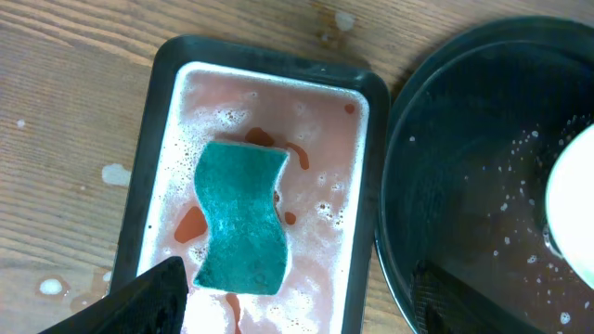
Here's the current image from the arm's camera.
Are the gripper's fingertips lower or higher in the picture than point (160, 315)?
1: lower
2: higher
2: higher
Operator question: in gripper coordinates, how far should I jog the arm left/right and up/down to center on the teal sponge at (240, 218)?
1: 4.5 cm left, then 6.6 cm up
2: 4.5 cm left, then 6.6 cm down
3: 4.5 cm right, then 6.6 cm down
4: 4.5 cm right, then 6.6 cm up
2: 4.5 cm left, then 6.6 cm down
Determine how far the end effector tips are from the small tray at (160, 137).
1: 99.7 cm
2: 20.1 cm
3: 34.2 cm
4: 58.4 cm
2: 20.1 cm
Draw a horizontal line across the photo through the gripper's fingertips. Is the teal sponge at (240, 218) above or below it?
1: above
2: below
1: above
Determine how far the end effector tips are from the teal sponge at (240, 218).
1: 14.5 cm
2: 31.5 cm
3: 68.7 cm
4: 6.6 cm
1: 14.5 cm
